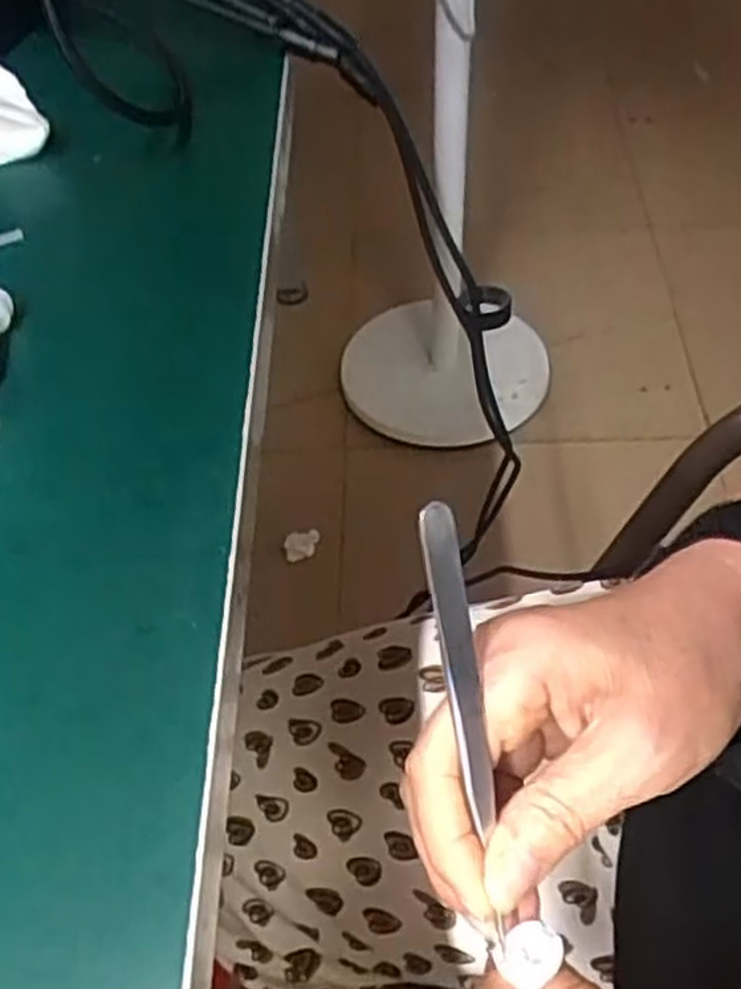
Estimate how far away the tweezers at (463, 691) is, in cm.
25.3
